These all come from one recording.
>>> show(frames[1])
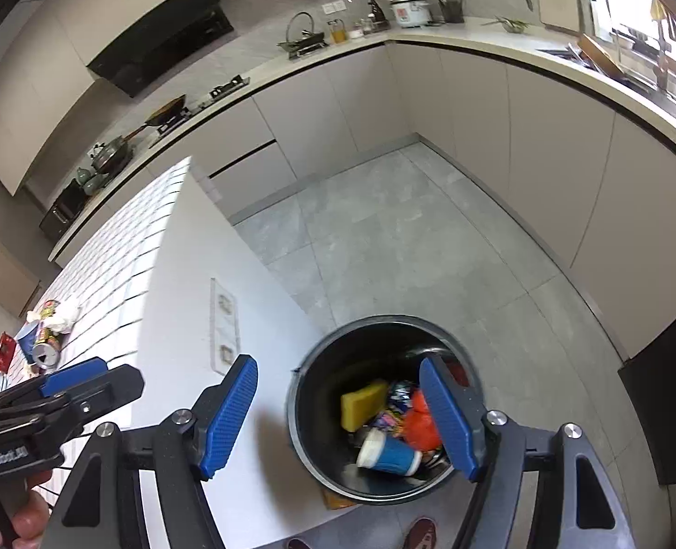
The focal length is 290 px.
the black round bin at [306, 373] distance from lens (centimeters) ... 36
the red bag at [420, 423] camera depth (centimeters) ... 38
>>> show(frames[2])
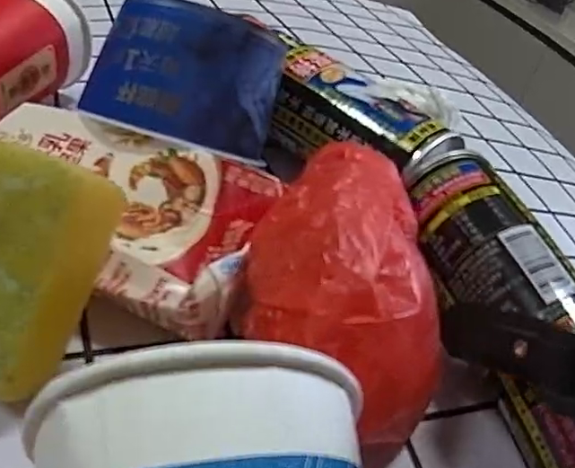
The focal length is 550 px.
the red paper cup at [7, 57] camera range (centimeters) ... 21
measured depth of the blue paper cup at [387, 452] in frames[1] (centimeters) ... 37
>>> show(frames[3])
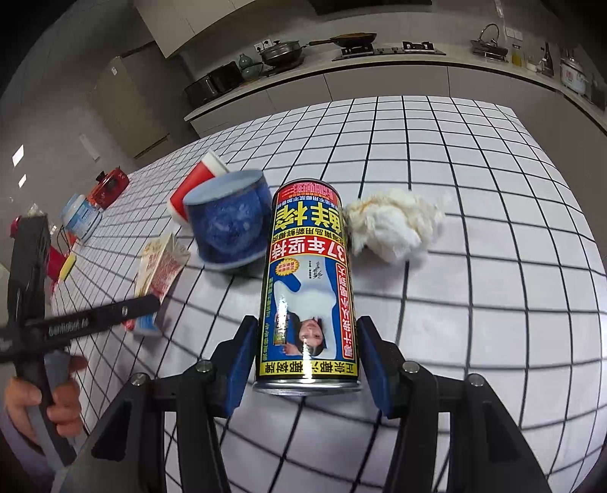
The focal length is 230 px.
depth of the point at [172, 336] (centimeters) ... 18
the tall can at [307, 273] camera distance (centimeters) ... 11
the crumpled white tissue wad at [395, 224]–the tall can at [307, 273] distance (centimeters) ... 6
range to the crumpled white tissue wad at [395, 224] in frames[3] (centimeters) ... 12
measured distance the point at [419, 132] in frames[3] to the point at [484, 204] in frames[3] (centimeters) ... 14
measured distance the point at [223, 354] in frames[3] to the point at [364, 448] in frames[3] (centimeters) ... 9
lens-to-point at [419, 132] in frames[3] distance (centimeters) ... 23
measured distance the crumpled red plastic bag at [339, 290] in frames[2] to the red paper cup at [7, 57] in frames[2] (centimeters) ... 18
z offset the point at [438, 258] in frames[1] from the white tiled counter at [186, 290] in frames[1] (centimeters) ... 82
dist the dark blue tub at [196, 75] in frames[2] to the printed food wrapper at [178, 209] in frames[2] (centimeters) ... 5
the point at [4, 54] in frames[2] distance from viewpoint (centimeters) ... 21
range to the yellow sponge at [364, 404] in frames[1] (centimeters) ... 44
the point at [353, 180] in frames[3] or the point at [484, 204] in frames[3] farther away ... point at [353, 180] in frames[3]
